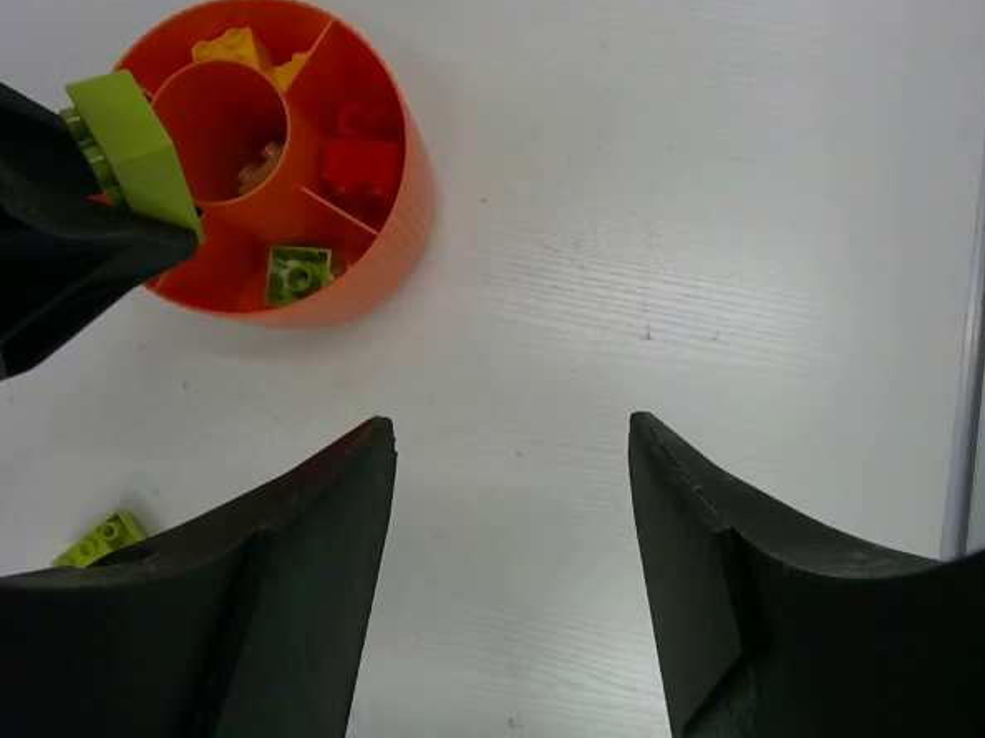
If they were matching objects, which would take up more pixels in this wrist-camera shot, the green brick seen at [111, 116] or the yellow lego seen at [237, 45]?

The green brick

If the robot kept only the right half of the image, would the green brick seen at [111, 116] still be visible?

No

